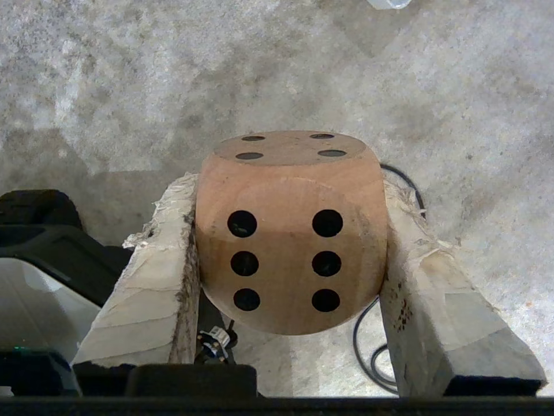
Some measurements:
Along the camera's viewing axis, the spot at pixel column 179, row 160 is 0.519 m out.
Along the camera's viewing axis, the spot at pixel column 10, row 137 is 0.506 m out.
Along the camera's viewing axis, the spot at pixel column 35, row 296 is 0.303 m out.
Along the camera's viewing axis, the spot at pixel column 171, row 71 is 0.482 m out.
Along the camera's viewing axis, the spot at pixel column 146, row 184 is 0.530 m out.
